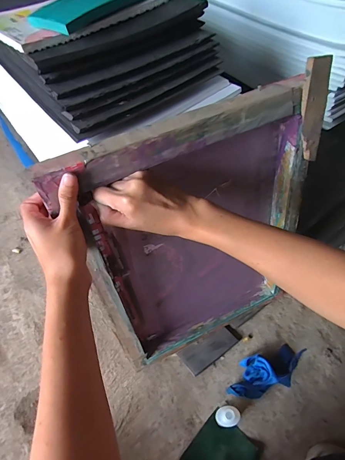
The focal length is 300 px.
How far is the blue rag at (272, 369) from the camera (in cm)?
59.5
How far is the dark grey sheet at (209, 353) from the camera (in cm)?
63.5
